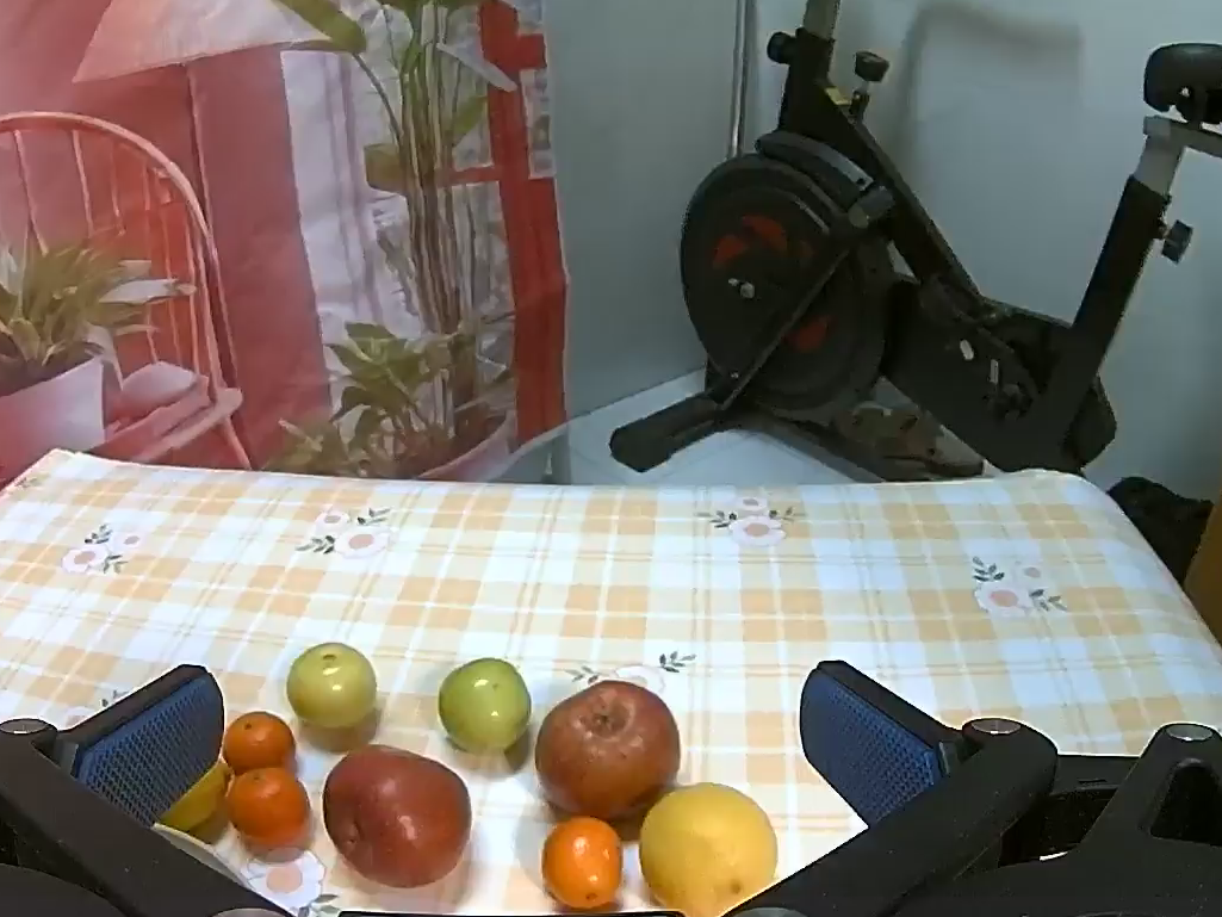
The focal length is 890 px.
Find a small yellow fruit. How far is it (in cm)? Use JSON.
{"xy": [707, 847], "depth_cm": 31.7}
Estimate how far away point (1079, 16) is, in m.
1.037
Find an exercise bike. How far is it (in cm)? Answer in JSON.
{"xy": [826, 286], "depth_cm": 135.5}
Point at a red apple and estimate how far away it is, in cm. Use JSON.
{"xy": [608, 744], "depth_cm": 37.0}
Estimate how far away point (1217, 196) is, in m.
0.953
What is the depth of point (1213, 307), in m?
1.019
